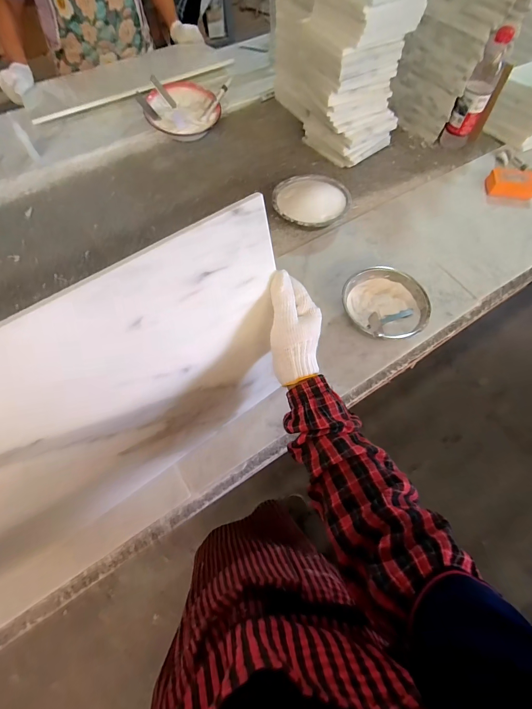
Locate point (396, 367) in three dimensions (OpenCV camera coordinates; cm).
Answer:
(22.7, 2.3, 55.6)

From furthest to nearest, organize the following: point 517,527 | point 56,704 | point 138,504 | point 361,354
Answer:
point 517,527 → point 56,704 → point 361,354 → point 138,504

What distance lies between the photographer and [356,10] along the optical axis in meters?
0.570

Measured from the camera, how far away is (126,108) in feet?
2.939

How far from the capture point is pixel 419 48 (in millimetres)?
746

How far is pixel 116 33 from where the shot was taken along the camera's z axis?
3.186 feet

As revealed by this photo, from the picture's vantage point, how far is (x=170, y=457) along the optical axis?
1.519ft

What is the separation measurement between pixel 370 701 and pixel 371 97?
948 millimetres

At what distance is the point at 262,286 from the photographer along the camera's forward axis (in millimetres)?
377

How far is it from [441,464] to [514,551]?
1.120 ft

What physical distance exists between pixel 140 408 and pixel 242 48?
1.330m

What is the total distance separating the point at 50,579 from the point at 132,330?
0.368 meters

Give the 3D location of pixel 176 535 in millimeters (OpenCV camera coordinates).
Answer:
(-312, 628, 1104)

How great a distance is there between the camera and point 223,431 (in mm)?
492

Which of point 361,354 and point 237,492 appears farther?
point 237,492

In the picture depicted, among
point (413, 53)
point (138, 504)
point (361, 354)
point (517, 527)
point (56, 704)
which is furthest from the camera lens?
point (517, 527)

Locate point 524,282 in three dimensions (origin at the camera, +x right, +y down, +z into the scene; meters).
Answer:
(0.518, -0.144, 0.637)

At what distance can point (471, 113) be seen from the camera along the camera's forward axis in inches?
30.11

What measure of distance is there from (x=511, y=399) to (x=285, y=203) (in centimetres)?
139.4

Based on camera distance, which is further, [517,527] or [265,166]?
[517,527]

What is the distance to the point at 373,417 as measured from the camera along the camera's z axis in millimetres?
1468

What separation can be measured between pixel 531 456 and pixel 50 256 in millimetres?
1779

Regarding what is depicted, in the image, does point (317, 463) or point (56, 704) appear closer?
point (317, 463)
